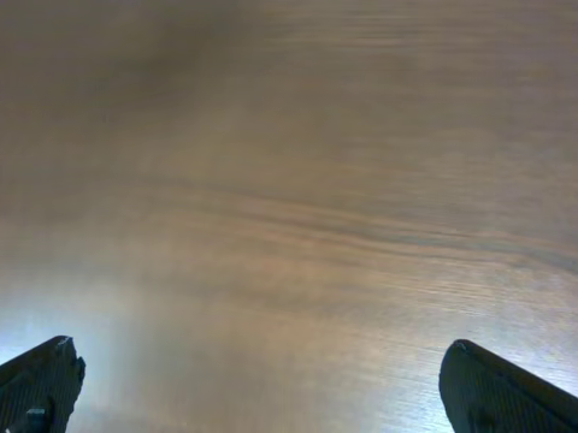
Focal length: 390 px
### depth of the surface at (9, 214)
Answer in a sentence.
From the viewpoint of this photo, the surface at (9, 214) is 37.8 cm away.

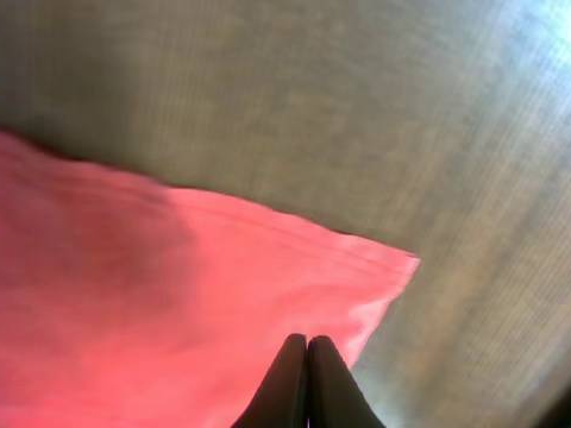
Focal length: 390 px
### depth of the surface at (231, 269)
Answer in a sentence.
From the viewpoint of this photo, the surface at (231, 269) is 18.9 cm away.

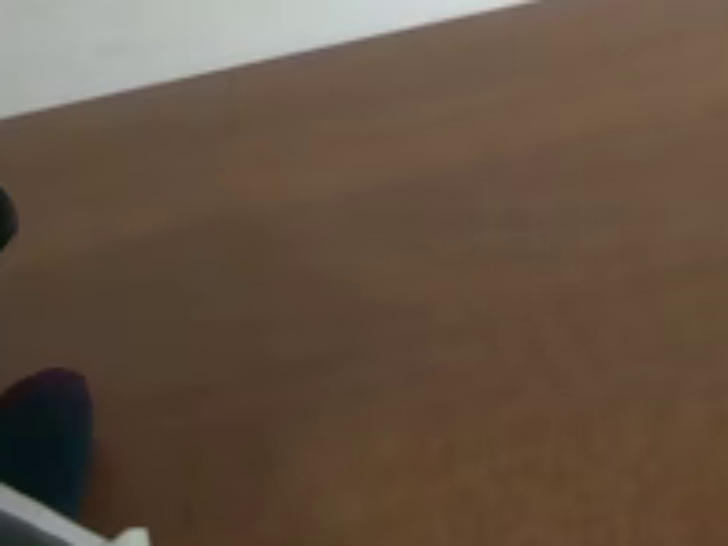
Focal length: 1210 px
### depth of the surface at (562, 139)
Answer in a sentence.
From the viewpoint of this photo, the surface at (562, 139) is 50.0 cm away.

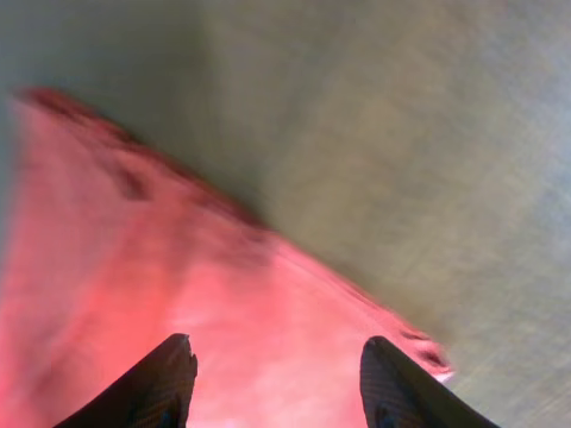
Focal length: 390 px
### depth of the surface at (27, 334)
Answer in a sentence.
From the viewpoint of this photo, the surface at (27, 334) is 31.8 cm away.

